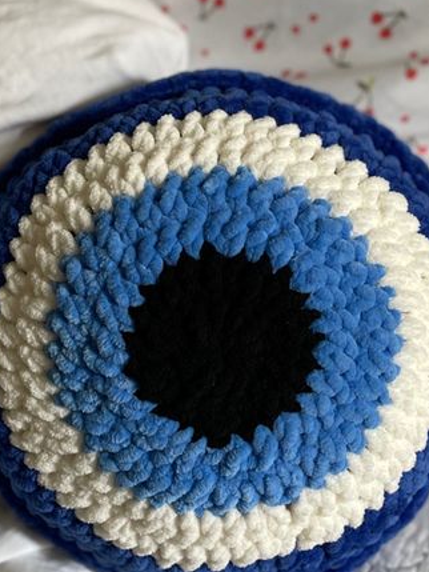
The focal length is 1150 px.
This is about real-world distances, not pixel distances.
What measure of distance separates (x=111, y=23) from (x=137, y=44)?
0.02m

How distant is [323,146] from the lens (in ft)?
2.28

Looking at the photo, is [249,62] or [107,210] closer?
[107,210]

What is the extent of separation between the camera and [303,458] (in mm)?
650

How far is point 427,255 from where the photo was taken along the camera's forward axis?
0.69m

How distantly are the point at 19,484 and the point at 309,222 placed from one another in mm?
244

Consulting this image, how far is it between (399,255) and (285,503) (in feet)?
0.52

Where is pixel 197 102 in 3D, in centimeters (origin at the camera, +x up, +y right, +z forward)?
(11, -1, 70)

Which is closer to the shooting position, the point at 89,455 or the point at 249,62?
the point at 89,455

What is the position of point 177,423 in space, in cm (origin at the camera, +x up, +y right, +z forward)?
(-8, -2, 65)

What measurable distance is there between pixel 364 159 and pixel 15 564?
35cm

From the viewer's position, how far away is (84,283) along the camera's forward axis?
0.65 m

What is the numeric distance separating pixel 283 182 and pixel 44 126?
0.20 meters

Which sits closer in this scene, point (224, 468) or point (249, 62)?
point (224, 468)

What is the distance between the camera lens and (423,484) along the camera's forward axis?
721mm

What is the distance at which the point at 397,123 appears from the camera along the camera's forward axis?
902mm

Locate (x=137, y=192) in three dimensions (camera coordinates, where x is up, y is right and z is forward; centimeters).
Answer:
(5, -4, 66)

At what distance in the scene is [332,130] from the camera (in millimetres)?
703

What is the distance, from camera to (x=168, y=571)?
2.34ft

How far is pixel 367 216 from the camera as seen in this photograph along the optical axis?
2.19 feet

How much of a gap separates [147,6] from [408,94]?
21 cm
